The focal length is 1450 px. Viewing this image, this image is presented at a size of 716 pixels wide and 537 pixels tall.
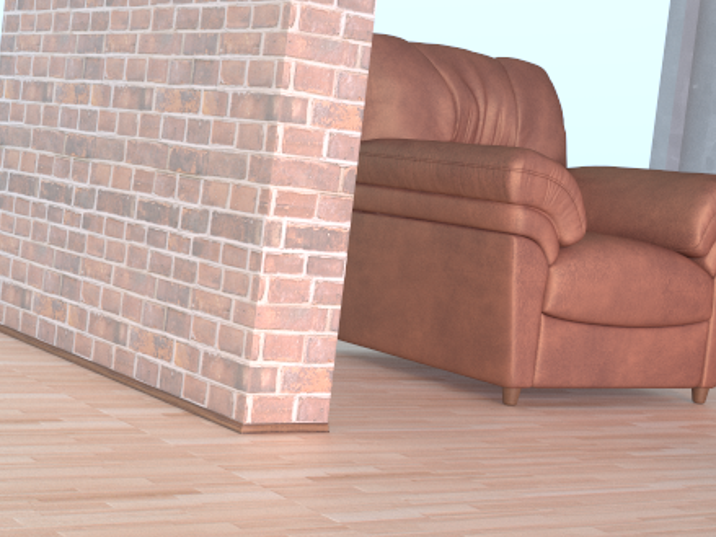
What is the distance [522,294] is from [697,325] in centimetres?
66

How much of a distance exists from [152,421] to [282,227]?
0.45 meters

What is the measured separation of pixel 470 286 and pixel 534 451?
0.68 meters

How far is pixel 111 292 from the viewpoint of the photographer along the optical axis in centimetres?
326

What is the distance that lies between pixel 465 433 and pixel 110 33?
1.23 metres

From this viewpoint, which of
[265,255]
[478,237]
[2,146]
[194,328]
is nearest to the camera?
[265,255]

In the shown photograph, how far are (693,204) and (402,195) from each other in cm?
78

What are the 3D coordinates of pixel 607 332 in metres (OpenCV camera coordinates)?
(0.63, 0.16, 3.67)

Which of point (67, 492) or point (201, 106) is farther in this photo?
point (201, 106)

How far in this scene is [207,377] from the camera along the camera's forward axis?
9.54ft

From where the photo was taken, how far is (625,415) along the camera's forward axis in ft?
11.8

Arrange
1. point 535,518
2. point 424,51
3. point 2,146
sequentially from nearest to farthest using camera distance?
point 535,518 < point 2,146 < point 424,51

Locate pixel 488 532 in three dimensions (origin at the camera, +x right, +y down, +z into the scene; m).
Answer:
(0.20, 0.41, 2.25)

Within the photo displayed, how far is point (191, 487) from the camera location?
2.31 m

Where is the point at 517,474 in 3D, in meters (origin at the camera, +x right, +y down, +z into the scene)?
(0.30, 0.38, 2.72)

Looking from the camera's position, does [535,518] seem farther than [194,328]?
No

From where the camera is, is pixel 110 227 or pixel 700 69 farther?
pixel 700 69

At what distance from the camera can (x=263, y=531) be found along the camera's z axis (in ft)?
6.88

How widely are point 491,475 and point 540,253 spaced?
3.05 feet

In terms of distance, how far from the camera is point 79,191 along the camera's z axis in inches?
135

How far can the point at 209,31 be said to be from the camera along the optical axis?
9.76 feet

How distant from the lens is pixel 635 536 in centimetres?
234

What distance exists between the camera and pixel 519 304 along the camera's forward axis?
3466 mm
